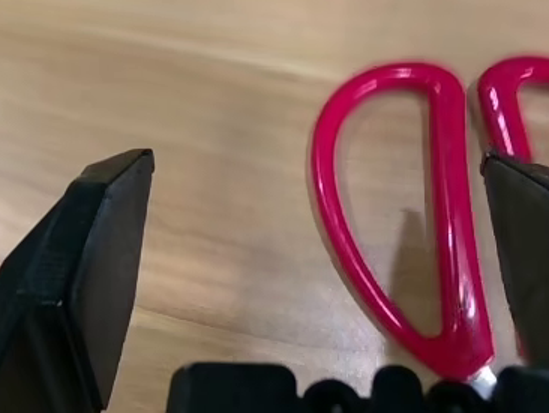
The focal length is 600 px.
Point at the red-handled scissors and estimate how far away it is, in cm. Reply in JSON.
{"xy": [458, 353], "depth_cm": 13.4}
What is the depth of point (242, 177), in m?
0.156
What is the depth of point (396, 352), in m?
0.138
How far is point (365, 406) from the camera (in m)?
0.059
